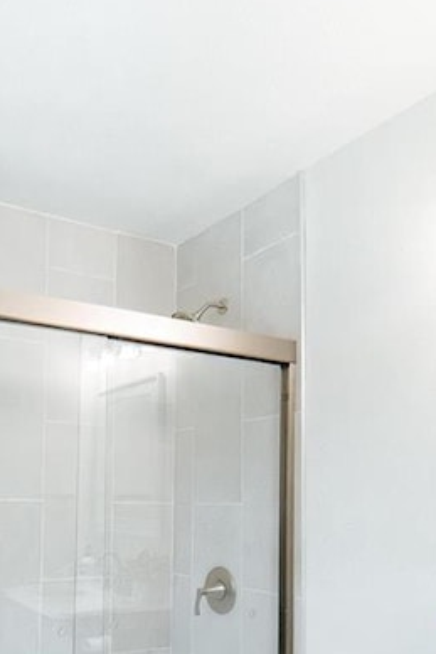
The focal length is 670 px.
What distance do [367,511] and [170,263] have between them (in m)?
1.46

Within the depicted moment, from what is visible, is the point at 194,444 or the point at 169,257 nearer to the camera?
the point at 194,444

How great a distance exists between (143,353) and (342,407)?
64 centimetres

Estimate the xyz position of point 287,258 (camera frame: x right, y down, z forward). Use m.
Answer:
(0.22, -0.21, 2.48)

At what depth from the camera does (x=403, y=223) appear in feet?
6.92

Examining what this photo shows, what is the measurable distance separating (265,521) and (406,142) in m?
1.21

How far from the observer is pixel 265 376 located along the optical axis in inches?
93.1

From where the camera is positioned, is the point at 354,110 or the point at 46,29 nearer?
the point at 46,29

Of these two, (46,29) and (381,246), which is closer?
(46,29)

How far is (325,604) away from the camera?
205 cm

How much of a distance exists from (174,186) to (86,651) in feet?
5.38

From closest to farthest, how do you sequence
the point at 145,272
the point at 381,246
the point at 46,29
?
the point at 46,29 < the point at 381,246 < the point at 145,272

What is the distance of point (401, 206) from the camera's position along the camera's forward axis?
2125mm

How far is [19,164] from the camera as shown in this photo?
233 cm

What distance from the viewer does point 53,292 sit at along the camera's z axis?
2637mm

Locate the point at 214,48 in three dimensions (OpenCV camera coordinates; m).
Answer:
(-0.03, -0.66, 1.85)

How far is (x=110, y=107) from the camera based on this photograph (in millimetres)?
2069

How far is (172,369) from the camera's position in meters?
2.24

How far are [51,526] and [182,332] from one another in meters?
0.78

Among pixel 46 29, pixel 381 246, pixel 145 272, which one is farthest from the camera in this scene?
pixel 145 272

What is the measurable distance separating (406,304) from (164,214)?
1.10m

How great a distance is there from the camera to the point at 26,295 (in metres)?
1.82

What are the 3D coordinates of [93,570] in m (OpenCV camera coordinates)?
(-0.40, 0.79, 2.05)
